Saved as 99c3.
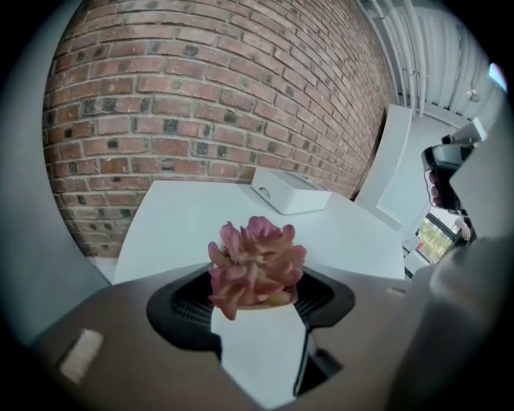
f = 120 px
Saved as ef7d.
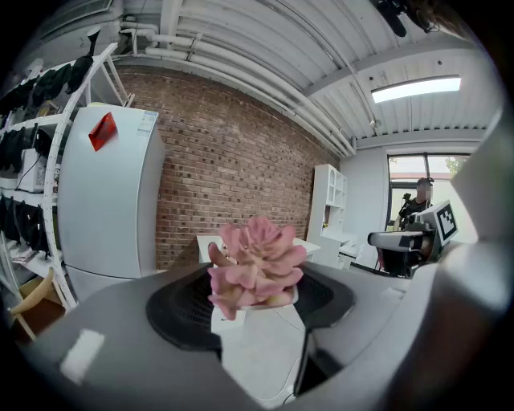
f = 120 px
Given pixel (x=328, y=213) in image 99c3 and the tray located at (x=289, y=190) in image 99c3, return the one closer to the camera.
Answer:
The tray located at (x=289, y=190) in image 99c3.
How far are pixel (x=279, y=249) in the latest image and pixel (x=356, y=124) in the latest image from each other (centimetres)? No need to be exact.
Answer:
327 centimeters.
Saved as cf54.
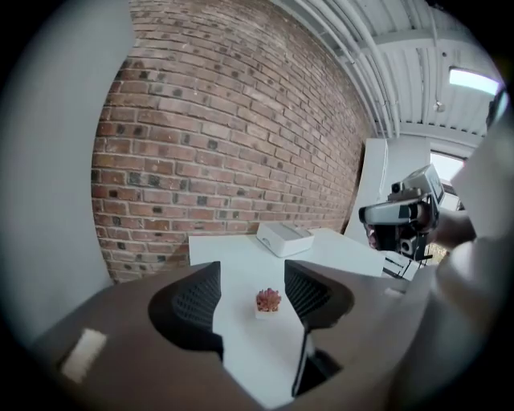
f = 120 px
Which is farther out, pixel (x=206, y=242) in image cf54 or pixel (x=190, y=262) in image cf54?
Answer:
Pixel (x=206, y=242) in image cf54.
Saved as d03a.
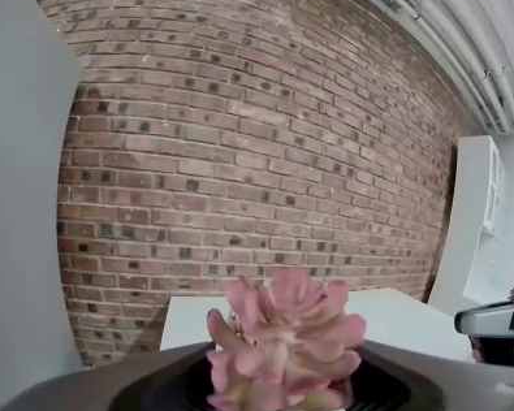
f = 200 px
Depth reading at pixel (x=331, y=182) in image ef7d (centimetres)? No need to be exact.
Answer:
189 centimeters.
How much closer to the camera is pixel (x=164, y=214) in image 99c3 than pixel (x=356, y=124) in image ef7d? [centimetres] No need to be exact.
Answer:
164 centimeters.
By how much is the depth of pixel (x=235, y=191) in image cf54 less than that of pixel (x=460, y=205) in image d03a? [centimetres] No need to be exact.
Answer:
47 centimeters.
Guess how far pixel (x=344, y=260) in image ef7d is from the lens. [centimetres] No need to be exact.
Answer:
164 centimeters.
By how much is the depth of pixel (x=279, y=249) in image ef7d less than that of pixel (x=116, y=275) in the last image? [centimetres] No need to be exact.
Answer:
52 centimeters.
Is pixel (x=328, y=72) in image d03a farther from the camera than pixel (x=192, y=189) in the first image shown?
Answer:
Yes.
